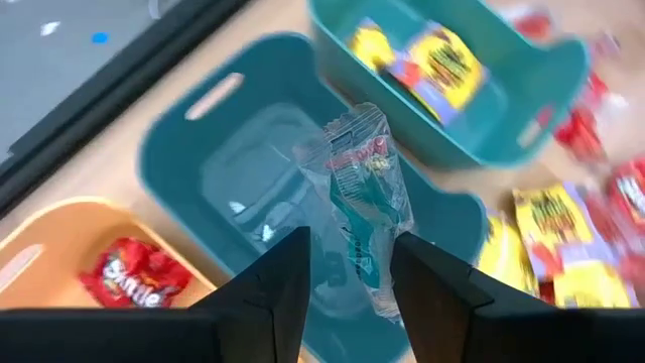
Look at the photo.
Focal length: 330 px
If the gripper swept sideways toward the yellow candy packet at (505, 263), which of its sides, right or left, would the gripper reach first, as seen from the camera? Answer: left
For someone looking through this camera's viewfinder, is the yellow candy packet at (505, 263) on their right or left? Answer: right
